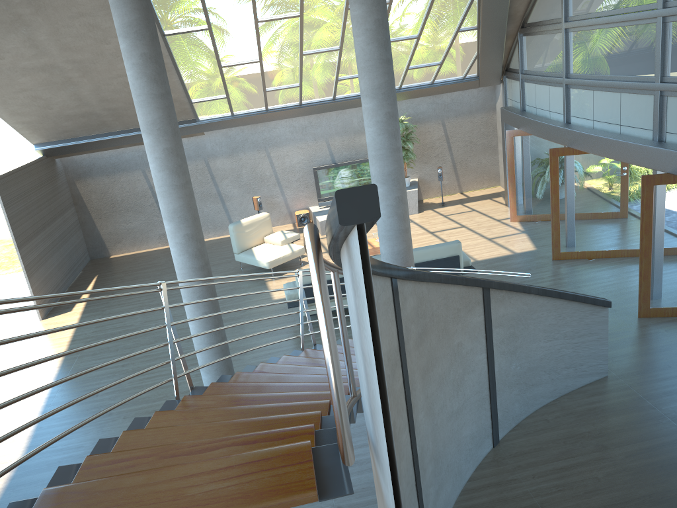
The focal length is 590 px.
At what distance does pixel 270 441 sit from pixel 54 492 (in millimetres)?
787

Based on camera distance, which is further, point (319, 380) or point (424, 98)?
point (424, 98)

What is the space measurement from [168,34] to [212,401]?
306 inches

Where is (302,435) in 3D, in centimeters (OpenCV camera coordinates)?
(-15, 73, 237)

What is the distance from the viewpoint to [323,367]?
437 centimetres

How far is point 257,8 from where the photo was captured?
9350 mm

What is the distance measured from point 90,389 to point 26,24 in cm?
544

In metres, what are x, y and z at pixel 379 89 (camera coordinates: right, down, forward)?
(0.42, -1.71, 6.11)

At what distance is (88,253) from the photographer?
47.9ft

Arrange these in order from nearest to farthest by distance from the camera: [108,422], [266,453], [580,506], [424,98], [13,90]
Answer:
[266,453], [580,506], [108,422], [13,90], [424,98]

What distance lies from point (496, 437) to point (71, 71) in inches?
354

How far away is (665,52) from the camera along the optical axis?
7.30 metres

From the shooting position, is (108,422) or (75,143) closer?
(108,422)

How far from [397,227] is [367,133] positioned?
1.10 meters

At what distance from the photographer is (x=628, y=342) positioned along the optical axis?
7.43m

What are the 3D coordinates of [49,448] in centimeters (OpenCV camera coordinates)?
(-347, 233, 704)

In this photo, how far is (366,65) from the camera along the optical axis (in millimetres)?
6051

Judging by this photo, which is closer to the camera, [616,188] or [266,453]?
[266,453]

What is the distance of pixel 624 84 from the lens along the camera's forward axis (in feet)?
26.8

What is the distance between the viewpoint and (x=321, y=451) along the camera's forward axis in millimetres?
2089

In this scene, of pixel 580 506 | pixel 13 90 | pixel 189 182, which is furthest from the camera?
pixel 13 90

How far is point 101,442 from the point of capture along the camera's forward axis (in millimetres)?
2780

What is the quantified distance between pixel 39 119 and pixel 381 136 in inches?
329
